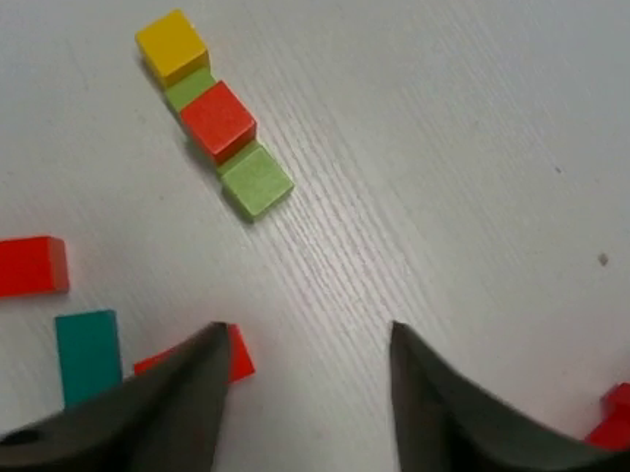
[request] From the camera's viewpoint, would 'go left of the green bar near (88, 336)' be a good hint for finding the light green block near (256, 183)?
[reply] no
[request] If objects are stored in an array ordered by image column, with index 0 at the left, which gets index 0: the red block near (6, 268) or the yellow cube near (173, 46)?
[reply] the red block
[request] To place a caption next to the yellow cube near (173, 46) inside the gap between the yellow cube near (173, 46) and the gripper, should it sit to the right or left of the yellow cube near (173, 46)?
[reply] right
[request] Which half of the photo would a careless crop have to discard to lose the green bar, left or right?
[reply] left
